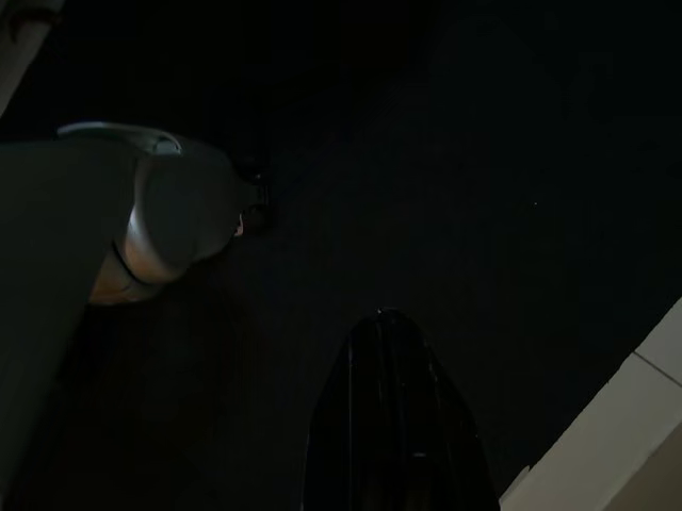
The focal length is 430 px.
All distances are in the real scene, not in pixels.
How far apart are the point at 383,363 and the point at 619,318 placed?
0.648 metres

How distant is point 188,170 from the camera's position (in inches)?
10.63

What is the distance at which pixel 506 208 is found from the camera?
0.591 meters

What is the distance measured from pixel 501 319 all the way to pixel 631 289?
0.183m

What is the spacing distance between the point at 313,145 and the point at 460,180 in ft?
0.682

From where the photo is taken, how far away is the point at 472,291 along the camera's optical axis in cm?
60.2

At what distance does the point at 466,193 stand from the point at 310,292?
0.844 ft

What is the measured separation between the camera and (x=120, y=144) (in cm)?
22.6

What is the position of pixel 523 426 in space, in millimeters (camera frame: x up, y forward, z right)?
(-245, 599, 254)

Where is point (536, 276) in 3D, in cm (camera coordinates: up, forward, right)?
(-3.6, 59.9, 27.1)

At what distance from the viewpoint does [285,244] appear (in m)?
0.604

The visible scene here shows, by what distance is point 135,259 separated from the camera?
0.726 ft

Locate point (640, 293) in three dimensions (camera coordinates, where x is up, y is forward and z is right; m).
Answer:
(-0.059, 0.595, 0.415)

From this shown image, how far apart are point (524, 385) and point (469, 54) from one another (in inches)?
18.08

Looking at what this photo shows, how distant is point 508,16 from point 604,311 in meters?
0.419

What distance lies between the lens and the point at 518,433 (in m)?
0.600

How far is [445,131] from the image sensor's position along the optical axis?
23.17 inches

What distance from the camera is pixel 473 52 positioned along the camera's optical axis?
0.578 m
